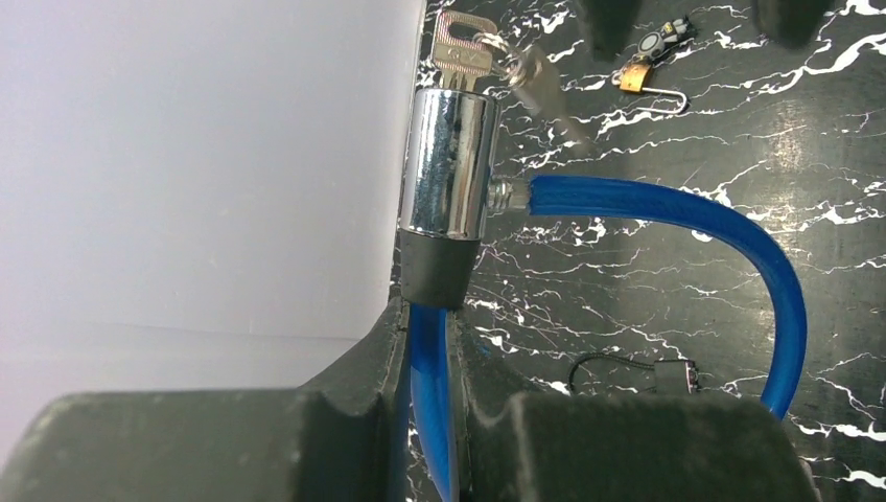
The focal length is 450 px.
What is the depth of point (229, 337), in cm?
64.6
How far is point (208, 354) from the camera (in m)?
0.627
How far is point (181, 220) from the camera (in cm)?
59.9
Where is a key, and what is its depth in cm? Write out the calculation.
Location: (460, 56)
Edges: (431, 47), (492, 55)
Apparent span = √((492 - 431)² + (55 - 47)²) = 62 px
Actual span ≈ 1.8 cm
Depth = focal length × actual span / apparent span = 450 × 1.8 / 62 = 13.1 cm
